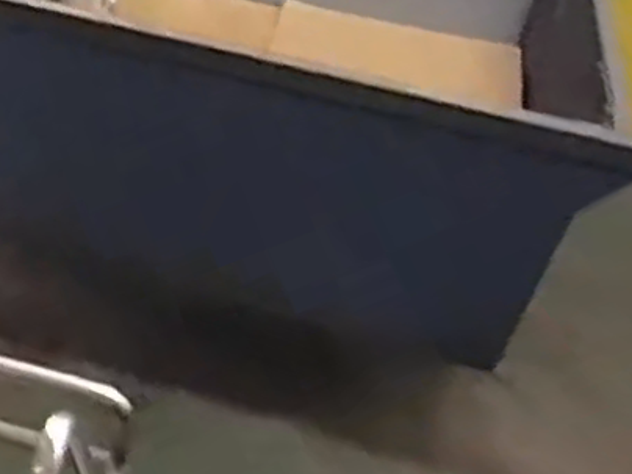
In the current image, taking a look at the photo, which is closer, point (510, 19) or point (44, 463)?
point (44, 463)

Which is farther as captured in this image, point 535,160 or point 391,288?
point 391,288

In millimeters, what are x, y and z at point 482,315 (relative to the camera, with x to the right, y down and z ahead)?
(280, 129, 1747)

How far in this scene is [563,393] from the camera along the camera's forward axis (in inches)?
75.18

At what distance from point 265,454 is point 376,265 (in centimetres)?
36.5

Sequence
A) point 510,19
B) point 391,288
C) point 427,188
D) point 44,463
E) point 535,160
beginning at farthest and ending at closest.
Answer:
point 510,19
point 391,288
point 427,188
point 535,160
point 44,463

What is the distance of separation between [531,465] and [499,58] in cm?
77.6

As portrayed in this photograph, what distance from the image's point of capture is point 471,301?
1718mm

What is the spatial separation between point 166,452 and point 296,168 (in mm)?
489

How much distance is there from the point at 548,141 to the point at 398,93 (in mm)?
204

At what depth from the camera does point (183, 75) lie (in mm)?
1488

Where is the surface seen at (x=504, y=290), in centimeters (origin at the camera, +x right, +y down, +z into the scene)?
(30.5, 8.3, 168.2)

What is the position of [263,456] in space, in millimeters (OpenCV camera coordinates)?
(-86, 342, 1567)

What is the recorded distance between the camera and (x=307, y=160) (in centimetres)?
154.5

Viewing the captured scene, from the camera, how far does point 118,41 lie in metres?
1.433

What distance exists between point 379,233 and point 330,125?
0.805 ft

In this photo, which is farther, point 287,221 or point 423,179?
point 287,221

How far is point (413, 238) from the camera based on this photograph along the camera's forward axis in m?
1.610

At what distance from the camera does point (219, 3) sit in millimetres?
1905

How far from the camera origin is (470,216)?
154.2 centimetres

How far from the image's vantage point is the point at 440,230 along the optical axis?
1582 millimetres

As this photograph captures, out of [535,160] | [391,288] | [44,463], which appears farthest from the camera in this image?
[391,288]

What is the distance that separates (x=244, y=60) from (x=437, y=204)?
0.382 m
